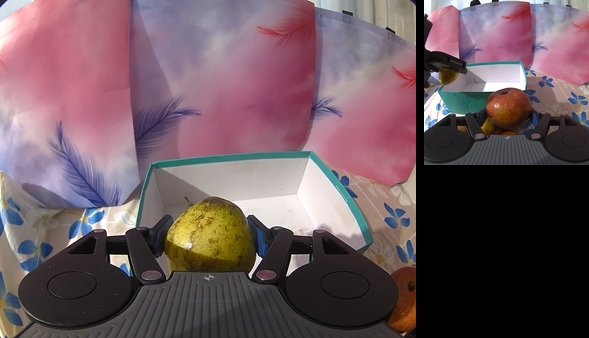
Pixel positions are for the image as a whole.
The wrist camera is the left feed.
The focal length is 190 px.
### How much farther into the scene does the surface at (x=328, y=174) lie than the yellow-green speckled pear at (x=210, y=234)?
about 179 mm

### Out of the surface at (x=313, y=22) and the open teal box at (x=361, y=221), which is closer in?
the open teal box at (x=361, y=221)

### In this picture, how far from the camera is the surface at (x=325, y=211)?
about 285 mm

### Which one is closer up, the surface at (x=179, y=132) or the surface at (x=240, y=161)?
the surface at (x=240, y=161)

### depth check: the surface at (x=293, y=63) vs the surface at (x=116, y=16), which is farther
the surface at (x=293, y=63)

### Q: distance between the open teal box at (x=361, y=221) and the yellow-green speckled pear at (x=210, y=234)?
about 229 mm

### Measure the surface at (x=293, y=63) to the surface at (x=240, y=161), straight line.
about 242 mm

